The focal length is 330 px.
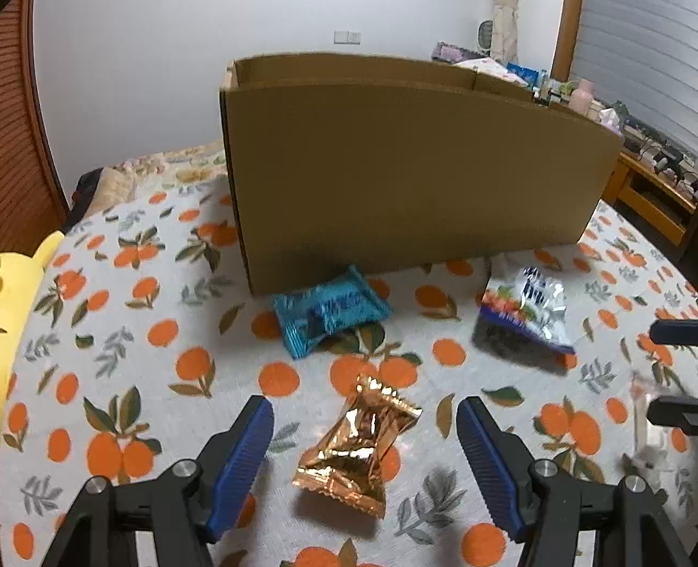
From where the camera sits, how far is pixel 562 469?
62 mm

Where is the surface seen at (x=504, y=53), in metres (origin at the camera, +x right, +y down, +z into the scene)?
(0.921, -1.462, 1.519)

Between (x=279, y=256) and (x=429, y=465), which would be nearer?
(x=429, y=465)

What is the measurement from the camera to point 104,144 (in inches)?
57.30

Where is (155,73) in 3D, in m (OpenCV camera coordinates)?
(-1.086, -1.204, 1.343)

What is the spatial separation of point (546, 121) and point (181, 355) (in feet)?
0.836

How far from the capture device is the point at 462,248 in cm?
22.6

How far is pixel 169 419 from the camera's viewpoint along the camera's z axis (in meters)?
0.134

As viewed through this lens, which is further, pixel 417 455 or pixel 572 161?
pixel 572 161

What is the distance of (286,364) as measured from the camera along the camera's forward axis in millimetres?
163

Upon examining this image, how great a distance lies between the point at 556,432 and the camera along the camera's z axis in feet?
0.443

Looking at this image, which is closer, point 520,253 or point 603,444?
point 603,444

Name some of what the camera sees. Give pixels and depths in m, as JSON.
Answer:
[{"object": "cardboard box", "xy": [413, 173], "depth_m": 0.168}, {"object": "blue-and-silver pouch", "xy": [529, 308], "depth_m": 0.179}, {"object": "teal packet", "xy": [329, 311], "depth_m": 0.169}, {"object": "copper foil snack packet", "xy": [356, 451], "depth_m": 0.114}]

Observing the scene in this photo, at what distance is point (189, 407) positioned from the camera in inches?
5.54

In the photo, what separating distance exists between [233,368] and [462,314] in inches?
5.37

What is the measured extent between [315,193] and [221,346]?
0.094m

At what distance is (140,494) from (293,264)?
14.5 centimetres

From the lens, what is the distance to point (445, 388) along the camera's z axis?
6.15 inches
